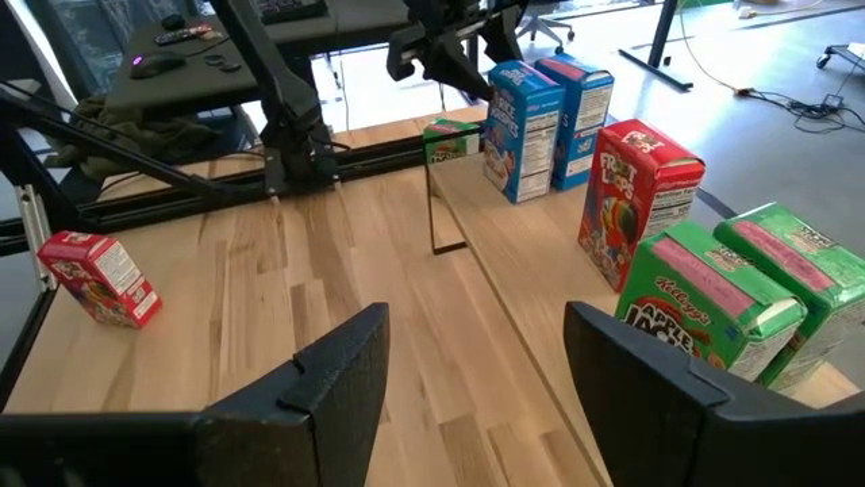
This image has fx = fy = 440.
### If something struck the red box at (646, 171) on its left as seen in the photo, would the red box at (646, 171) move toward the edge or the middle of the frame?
the edge

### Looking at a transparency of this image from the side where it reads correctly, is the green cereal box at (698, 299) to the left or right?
right

